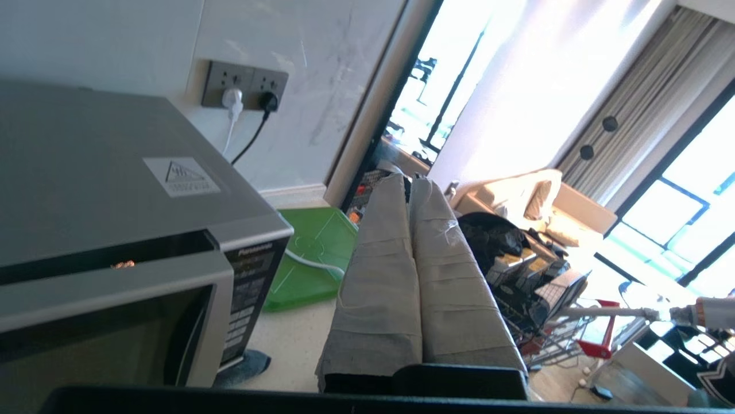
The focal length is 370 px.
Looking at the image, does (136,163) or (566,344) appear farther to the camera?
(566,344)

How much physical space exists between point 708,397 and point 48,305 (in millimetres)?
2295

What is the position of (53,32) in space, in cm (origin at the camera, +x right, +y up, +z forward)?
(-39.4, 21.7, 46.1)

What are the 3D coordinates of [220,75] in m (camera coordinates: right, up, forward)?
(-0.254, 0.226, 0.637)

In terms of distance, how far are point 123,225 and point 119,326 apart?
86 mm

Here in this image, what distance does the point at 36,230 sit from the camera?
285mm

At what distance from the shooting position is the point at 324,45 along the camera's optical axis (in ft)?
2.480

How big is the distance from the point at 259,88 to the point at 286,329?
45.2 cm

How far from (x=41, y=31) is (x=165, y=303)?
0.403 meters

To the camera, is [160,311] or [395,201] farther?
[160,311]

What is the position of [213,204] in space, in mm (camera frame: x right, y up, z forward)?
(-164, 2, 392)

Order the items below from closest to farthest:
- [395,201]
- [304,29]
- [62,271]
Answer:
[395,201] → [62,271] → [304,29]

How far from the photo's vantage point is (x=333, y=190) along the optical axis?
106.1 centimetres

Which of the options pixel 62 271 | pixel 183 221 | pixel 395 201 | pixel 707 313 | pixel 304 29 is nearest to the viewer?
pixel 395 201

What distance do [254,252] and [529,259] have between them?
1.184 meters

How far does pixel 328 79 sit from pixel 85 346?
67.1 cm

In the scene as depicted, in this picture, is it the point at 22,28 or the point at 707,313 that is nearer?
the point at 22,28

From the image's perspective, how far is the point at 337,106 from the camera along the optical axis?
88.3 centimetres

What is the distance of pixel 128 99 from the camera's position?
1.721 ft

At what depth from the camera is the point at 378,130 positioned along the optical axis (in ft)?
3.294

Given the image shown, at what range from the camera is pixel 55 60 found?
478mm

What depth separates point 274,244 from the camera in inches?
15.73

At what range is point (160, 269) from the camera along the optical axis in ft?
1.002
